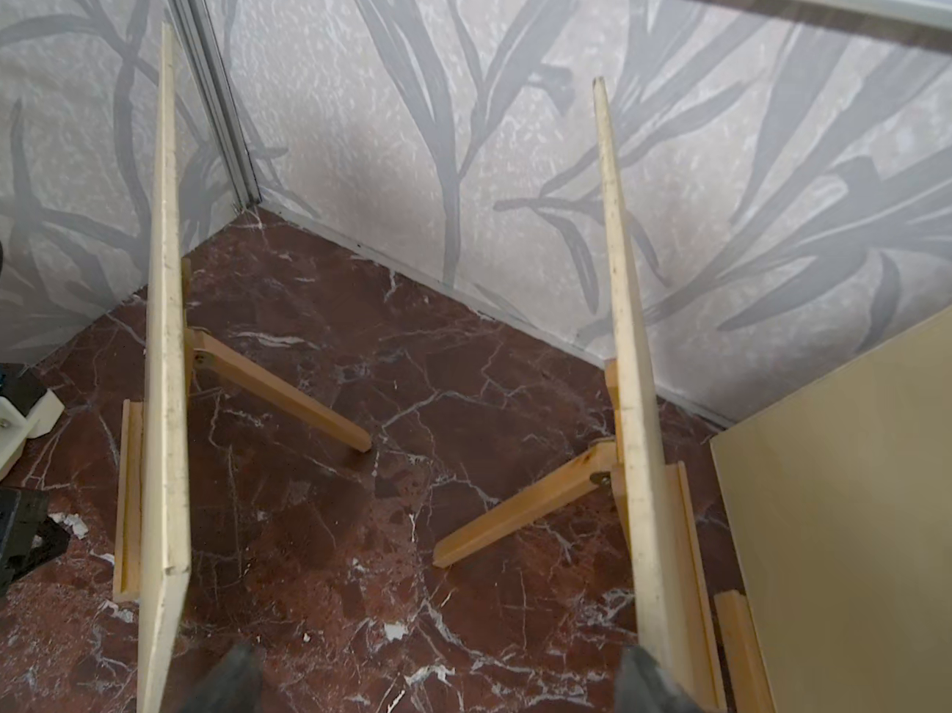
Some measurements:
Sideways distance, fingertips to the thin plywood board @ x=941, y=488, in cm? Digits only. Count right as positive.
+32.2
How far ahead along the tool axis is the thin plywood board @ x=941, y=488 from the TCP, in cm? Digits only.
19.4
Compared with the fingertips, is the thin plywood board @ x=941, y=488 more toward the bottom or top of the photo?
top
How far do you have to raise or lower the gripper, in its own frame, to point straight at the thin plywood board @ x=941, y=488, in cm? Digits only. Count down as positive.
+10.8
